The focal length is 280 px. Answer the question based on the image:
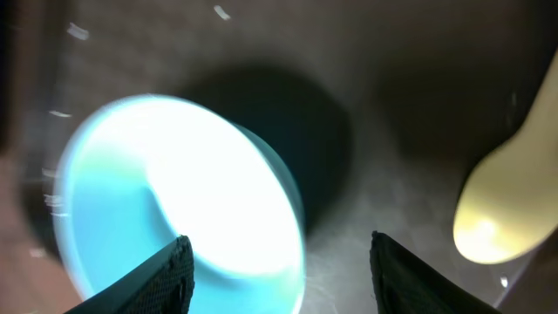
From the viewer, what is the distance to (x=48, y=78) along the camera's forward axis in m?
0.193

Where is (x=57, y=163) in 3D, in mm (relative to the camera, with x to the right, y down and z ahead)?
(-158, 6, 202)

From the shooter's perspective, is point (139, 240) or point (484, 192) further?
point (139, 240)

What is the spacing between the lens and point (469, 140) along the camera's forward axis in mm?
122

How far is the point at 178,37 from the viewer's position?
0.518ft

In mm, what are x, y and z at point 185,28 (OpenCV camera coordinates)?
(-50, -70, 156)

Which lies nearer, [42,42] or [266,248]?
[266,248]

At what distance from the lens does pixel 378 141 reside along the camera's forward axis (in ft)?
0.437

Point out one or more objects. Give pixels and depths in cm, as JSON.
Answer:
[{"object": "yellow spoon", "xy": [497, 209], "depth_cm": 11.5}]

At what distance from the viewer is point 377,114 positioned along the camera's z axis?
0.432 feet

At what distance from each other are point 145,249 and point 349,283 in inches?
4.49

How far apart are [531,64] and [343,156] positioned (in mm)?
82

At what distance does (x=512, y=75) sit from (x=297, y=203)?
4.21 inches

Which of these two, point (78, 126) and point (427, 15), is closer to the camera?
point (427, 15)

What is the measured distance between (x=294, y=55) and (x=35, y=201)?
0.737 ft

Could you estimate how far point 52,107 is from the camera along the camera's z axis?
0.196m

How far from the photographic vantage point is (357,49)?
130 mm

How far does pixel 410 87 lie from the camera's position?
4.95 inches
